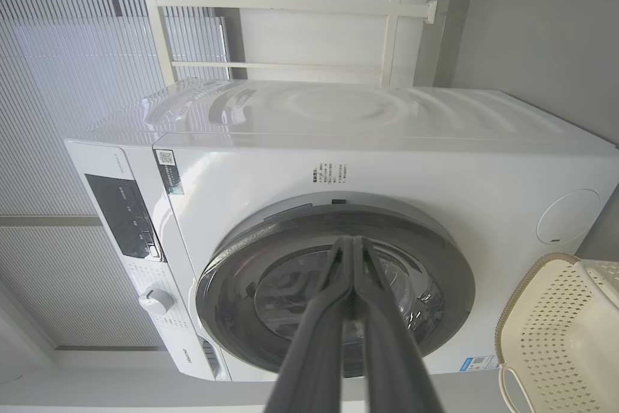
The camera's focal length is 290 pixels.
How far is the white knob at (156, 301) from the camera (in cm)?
52.2
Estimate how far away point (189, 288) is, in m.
0.52
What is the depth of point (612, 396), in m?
0.47
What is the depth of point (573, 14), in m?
0.55
